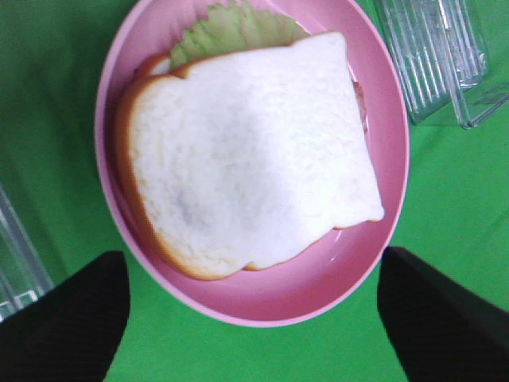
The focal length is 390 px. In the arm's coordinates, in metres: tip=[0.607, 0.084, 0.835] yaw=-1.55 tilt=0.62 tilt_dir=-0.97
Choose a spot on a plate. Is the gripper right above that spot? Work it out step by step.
Plate: at (287, 294)
Spot straight below the gripper: (182, 241)
Gap right in the image ≈ 0.081 m
Gap up in the image ≈ -0.047 m
Image right, in the arm's axes = (cos(yaw), sin(yaw)) = (cos(-1.55), sin(-1.55)) = (0.021, -1.000)
Image up, in the arm's axes = (-sin(yaw), cos(yaw)) = (1.000, 0.021)
Move = gap right × image right + gap up × image up = 0.081 × (0.021, -1.000) + (-0.047) × (1.000, 0.021) = (-0.045, -0.082) m
New position = tip + move = (0.607, 0.084) + (-0.045, -0.082) = (0.562, 0.002) m
Distance to move = √((-0.045)² + (-0.082)²) = 0.094 m
Lined up (within 0.02 m)? 0.094 ≥ 0.02, so no
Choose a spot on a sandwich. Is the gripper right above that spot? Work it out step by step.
Sandwich: at (241, 150)
Spot straight below the gripper: (182, 241)
Gap right in the image ≈ 0.028 m
Gap up in the image ≈ 0.039 m
Image right, in the arm's axes = (cos(yaw), sin(yaw)) = (cos(-1.55), sin(-1.55)) = (0.021, -1.000)
Image up, in the arm's axes = (-sin(yaw), cos(yaw)) = (1.000, 0.021)
Move = gap right × image right + gap up × image up = 0.028 × (0.021, -1.000) + 0.039 × (1.000, 0.021) = (0.040, -0.027) m
New position = tip + move = (0.607, 0.084) + (0.040, -0.027) = (0.647, 0.057) m
Distance to move = √(0.040² + (-0.027)²) = 0.048 m
Lined up (within 0.02 m)? 0.048 ≥ 0.02, so no
